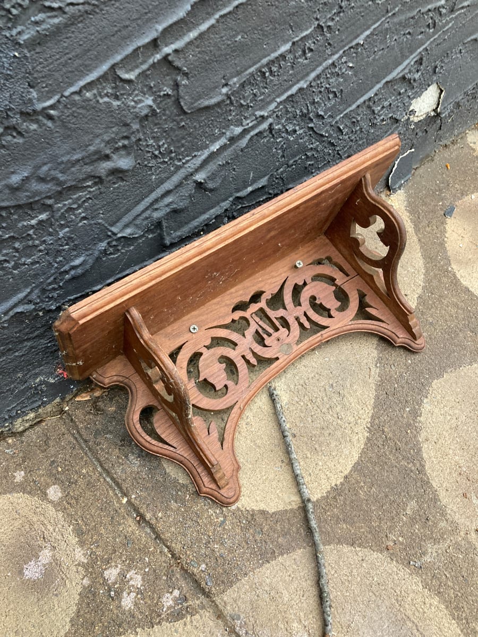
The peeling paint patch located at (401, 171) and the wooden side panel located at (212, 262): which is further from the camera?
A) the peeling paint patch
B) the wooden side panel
A
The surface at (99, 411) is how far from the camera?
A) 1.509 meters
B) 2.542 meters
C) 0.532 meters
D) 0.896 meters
D
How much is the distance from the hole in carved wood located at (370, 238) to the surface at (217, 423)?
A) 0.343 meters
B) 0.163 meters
A
